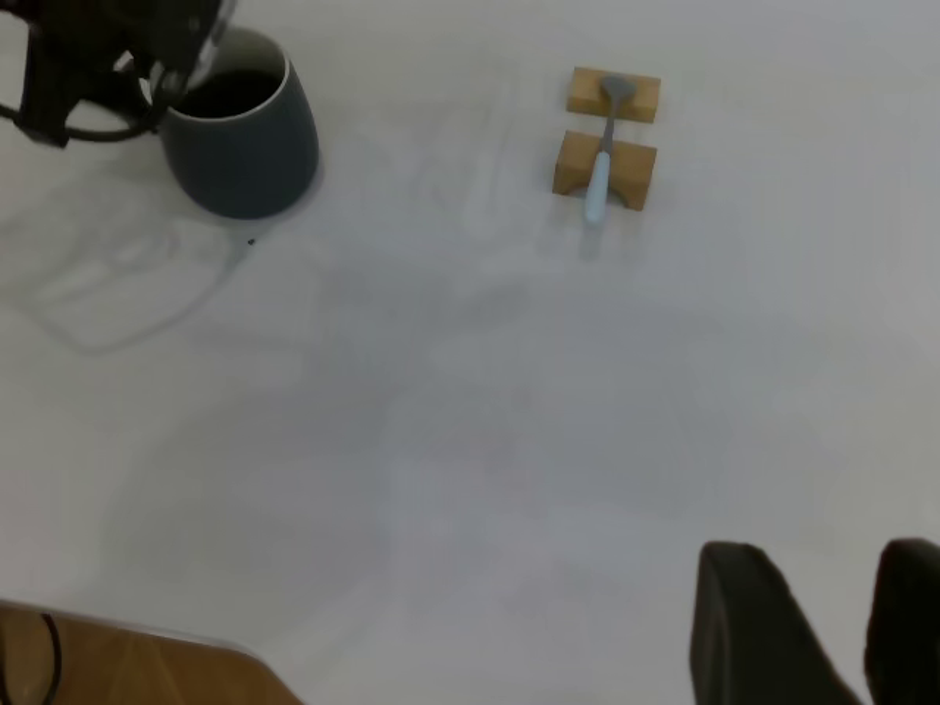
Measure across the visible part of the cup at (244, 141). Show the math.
Actual size ≈ 10.5 cm
Edge pixels: (198, 204), (296, 72)
Size in the image = √((296 − 198)² + (204 − 72)²) = 164 px
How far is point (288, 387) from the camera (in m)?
0.511
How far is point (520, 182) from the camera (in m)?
0.585
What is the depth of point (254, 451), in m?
0.492
